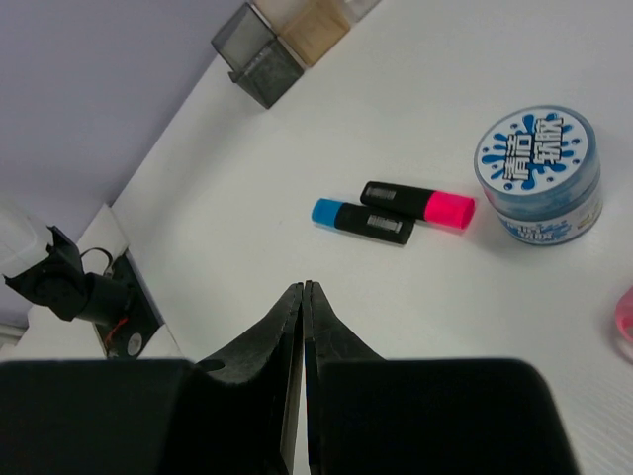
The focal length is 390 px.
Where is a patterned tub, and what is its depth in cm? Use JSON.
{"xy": [537, 174], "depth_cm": 21.5}
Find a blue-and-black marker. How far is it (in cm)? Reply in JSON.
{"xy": [362, 222], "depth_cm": 34.8}
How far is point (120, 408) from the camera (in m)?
0.031
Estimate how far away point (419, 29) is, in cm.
42.4
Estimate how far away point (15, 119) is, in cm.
62.1
